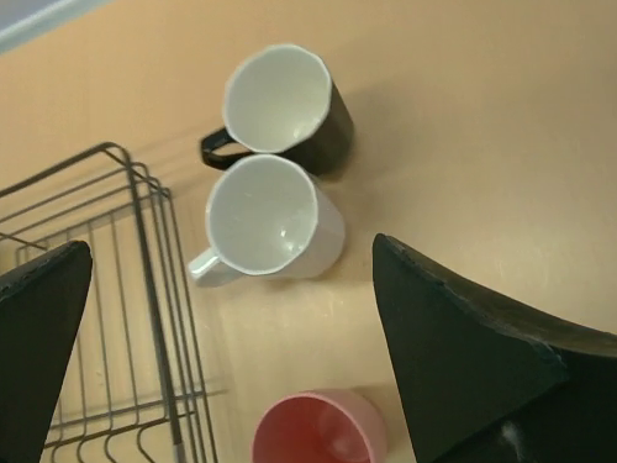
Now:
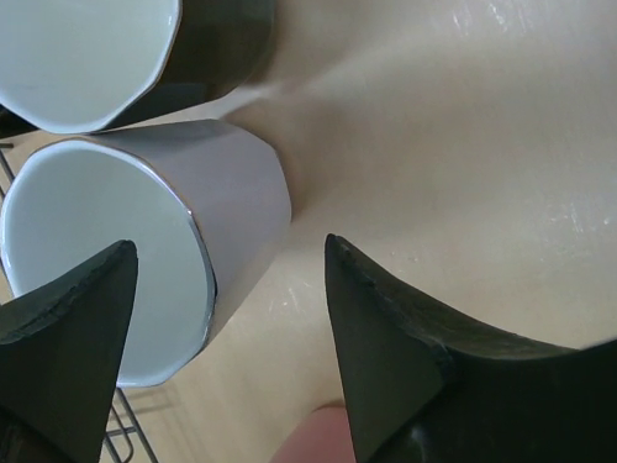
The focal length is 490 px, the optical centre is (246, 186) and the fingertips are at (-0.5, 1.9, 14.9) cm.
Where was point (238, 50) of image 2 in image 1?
[334, 151]
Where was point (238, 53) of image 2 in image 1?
[333, 153]
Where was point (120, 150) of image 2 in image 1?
[292, 161]
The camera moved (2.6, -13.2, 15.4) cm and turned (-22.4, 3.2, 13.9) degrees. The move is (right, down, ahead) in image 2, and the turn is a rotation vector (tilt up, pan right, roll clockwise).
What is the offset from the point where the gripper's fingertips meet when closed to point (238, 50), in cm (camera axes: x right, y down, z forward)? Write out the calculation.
In image 1: (334, 151)
Lens distortion: small
With the camera's turn undone = (334, 151) rotated by (22.4, -3.2, -13.9) degrees = (278, -75)
Parallax in y = -75 - 50 = -125 px
Pixels from centre = -75 - 186 = -261 px
Depth = (focal length * move down - pixels from centre * move ahead) / parallax = (490 * (-13.2) - (-261) * 15.4) / (-125) = (-6468 - (-4019.4)) / (-125) = -2448.6 / (-125) = 19.6 cm
Right of the camera = (x - centre x) * depth / focal length = (238 - 246) * 19.6 / 490 = -0.3 cm
Down from the camera = (y - centre y) * depth / focal length = (50 - 186) * 19.6 / 490 = -5.4 cm
Offset = (right, down, depth) - fingertips = (-0.3, -5.4, 19.6) - (-0.5, 1.9, 14.9) = (0.2, -7.3, 4.7) cm
Between the fingers? no
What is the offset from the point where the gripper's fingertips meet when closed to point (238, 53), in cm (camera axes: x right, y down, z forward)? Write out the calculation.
In image 1: (333, 153)
Lens distortion: small
With the camera's turn undone = (333, 153) rotated by (22.4, -3.2, -13.9) degrees = (277, -73)
Parallax in y = -73 - 53 = -126 px
Pixels from centre = -73 - 186 = -259 px
Depth = (focal length * move down - pixels from centre * move ahead) / parallax = (490 * (-13.2) - (-259) * 15.4) / (-126) = (-6468 - (-3988.6)) / (-126) = -2479.4 / (-126) = 19.7 cm
Right of the camera = (x - centre x) * depth / focal length = (238 - 246) * 19.7 / 490 = -0.3 cm
Down from the camera = (y - centre y) * depth / focal length = (53 - 186) * 19.7 / 490 = -5.3 cm
Offset = (right, down, depth) - fingertips = (-0.3, -5.3, 19.7) - (-0.5, 1.9, 14.9) = (0.2, -7.2, 4.8) cm
Between the fingers? no
